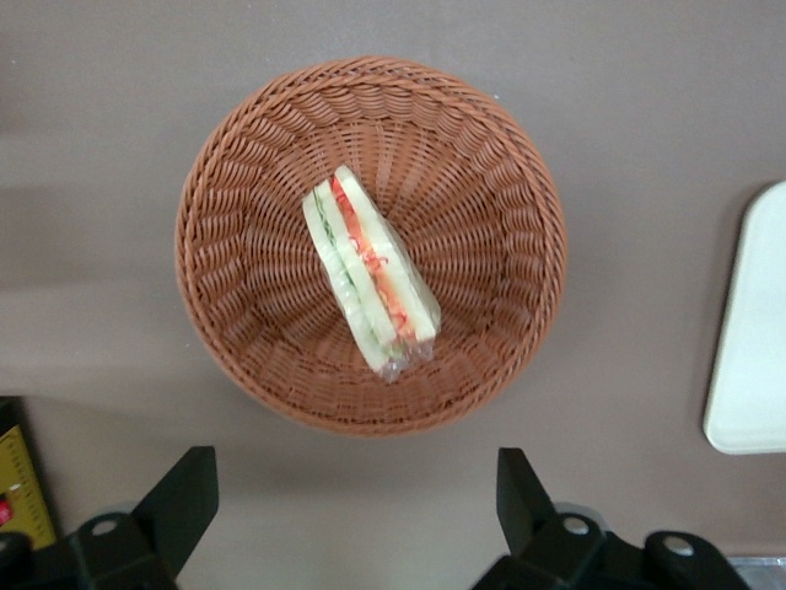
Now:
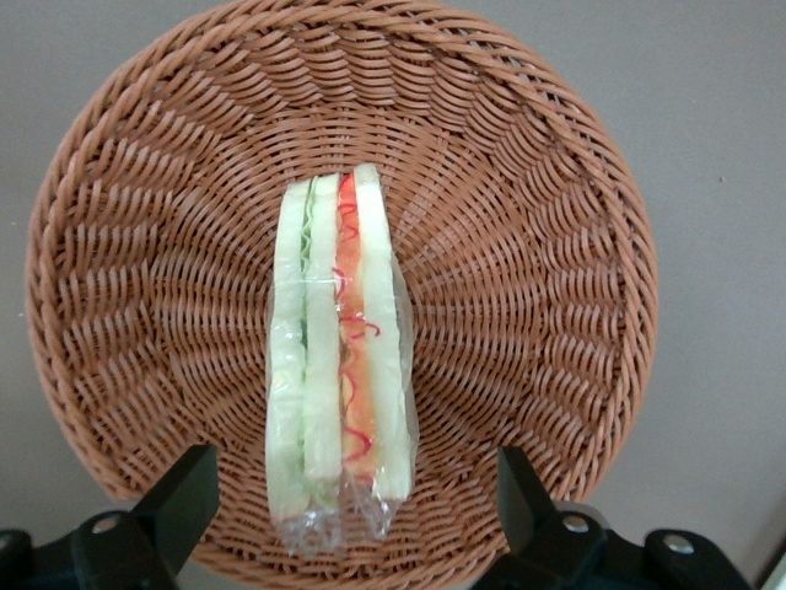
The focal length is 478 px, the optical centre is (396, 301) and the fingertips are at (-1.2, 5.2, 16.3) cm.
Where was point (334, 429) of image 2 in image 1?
[385, 318]
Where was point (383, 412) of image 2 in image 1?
[405, 298]
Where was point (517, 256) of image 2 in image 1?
[457, 176]
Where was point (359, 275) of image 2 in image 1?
[364, 234]
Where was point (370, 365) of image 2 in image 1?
[388, 279]
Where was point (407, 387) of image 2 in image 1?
[414, 281]
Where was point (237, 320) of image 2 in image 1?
[302, 270]
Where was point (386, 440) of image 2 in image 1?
[412, 311]
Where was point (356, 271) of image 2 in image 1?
[361, 232]
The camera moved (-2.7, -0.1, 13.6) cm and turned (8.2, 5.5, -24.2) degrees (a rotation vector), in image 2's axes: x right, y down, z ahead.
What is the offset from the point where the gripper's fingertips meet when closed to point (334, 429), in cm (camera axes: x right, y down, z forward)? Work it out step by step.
Match in image 1: (385, 318)
Lens distortion: small
Corrected for the turn = (385, 318) rotated by (-8.2, -5.5, 24.2) degrees = (319, 370)
Parallax in y = 370 - 429 = -59 px
Pixels from centre = 370 - 301 = 69 px
Depth = (focal length · move down - pixels from centre · move ahead) / parallax = (478 · (-0.1) - 69 · 13.6) / (-59) = (-47.8 - 938.4) / (-59) = -986.2 / (-59) = 16.7 cm
Right of the camera = (x - centre x) · depth / focal length = (334 - 396) · 16.7 / 478 = -2.2 cm
Down from the camera = (y - centre y) · depth / focal length = (429 - 301) · 16.7 / 478 = 4.5 cm
Offset = (right, down, depth) - fingertips = (-2.2, 4.5, 16.7) - (-1.2, 5.2, 16.3) = (-1.0, -0.7, 0.4) cm
Between the fingers? yes
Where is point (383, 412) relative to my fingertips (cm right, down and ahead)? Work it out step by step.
Match in image 1: (405, 298)
Lens distortion: small
Corrected for the turn = (405, 298) rotated by (-8.2, -5.5, 24.2) degrees = (346, 359)
Parallax in y = 359 - 412 = -53 px
Pixels from centre = 359 - 301 = 58 px
Depth = (focal length · move down - pixels from centre · move ahead) / parallax = (478 · (-0.1) - 58 · 13.6) / (-53) = (-47.8 - 788.8) / (-53) = -836.6 / (-53) = 15.8 cm
Right of the camera = (x - centre x) · depth / focal length = (383 - 396) · 15.8 / 478 = -0.4 cm
Down from the camera = (y - centre y) · depth / focal length = (412 - 301) · 15.8 / 478 = 3.7 cm
Offset = (right, down, depth) - fingertips = (-0.4, 3.7, 15.8) - (-1.2, 5.2, 16.3) = (0.8, -1.5, -0.5) cm
Between the fingers? maybe
